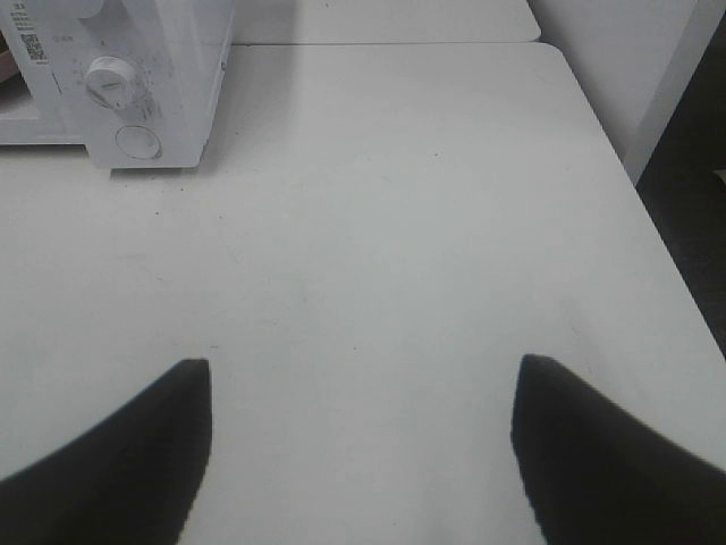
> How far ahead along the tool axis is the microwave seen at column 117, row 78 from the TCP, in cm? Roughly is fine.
35 centimeters ahead.
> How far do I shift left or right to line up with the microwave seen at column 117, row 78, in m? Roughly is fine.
Best guess: 0.18 meters to the left.
